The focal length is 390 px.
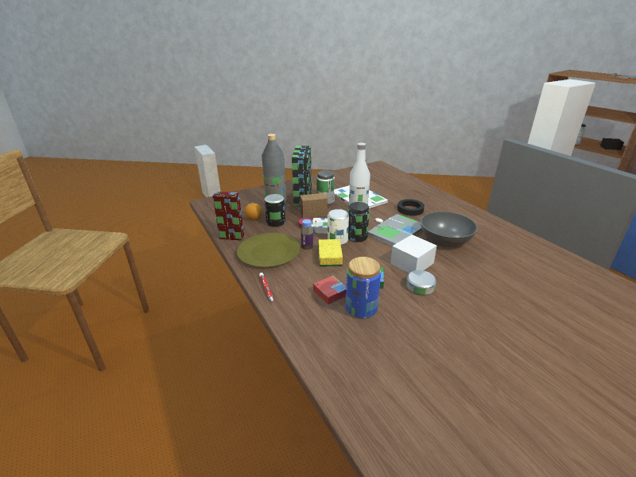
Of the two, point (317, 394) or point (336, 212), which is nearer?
point (317, 394)

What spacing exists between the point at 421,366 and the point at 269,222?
805 mm

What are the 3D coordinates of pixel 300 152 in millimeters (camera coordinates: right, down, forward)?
(-74, -356, 1595)

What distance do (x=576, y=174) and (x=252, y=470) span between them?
6.575 ft

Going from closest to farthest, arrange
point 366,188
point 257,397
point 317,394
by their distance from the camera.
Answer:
point 317,394 → point 366,188 → point 257,397

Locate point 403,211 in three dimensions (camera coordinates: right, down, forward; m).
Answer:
(0.348, -0.108, 1.571)

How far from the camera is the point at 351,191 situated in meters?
1.47

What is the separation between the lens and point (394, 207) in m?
1.63

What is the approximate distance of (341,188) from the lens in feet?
5.85

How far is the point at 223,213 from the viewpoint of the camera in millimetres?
1357

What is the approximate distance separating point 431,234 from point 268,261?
0.56 m

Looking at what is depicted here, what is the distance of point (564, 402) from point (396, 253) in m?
0.58

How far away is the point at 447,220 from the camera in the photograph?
1.45m

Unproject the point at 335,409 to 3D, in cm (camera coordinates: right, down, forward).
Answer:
(3.6, 36.0, 81.1)

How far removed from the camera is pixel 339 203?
1.66m

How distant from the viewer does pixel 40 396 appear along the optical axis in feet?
5.20

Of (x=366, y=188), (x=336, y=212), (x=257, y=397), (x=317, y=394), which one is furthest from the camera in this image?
(x=257, y=397)

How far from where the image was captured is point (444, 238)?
1294 mm

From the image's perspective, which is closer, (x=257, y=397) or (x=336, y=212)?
(x=336, y=212)

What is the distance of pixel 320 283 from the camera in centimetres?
114.0

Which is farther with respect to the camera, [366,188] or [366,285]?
[366,188]

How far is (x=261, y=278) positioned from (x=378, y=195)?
0.75 meters

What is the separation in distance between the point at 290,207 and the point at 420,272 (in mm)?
672
